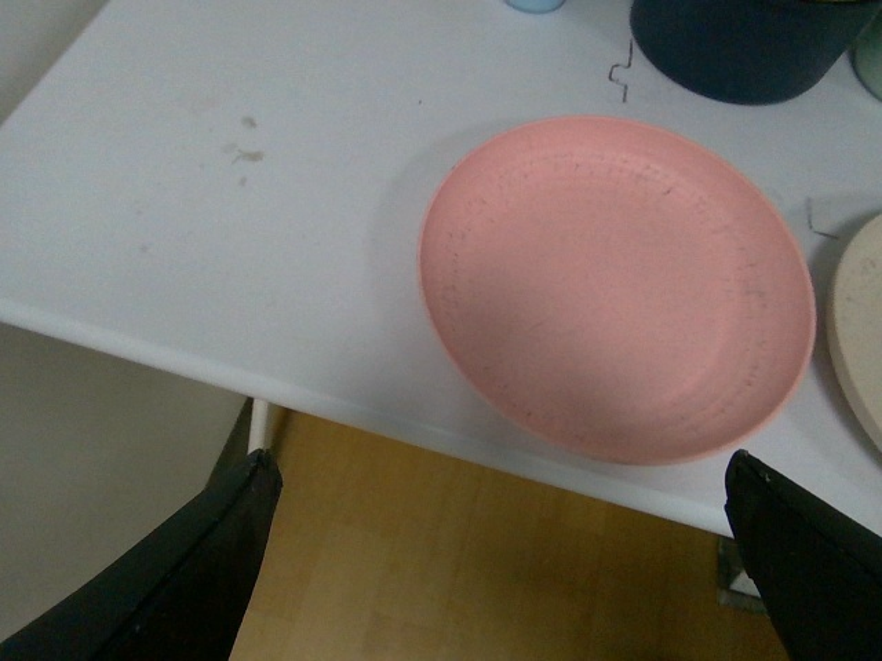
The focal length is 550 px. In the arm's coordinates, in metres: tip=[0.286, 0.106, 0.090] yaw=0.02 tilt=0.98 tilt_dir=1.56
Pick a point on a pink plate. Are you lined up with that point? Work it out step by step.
Pink plate: pixel (615, 284)
Where the gripper would land, going straight down: (404, 590)
Error right in the picture ≈ 0.110 m
Error up in the picture ≈ 0.155 m
Picture right, in the arm's axes = (cos(yaw), sin(yaw)) = (cos(0.02), sin(0.02)) = (1.000, 0.020)
Picture up, in the arm's axes = (-sin(yaw), cos(yaw)) = (-0.020, 1.000)
Move = error right × picture right + error up × picture up = 0.110 × (1.000, 0.020) + 0.155 × (-0.020, 1.000) = (0.107, 0.157) m
Goal = tip + move = (0.286, 0.106) + (0.107, 0.157) = (0.393, 0.263) m
Distance to move = √(0.107² + 0.157²) = 0.190 m
Lined up (within 0.02 m)? 0.190 ≥ 0.02, so no
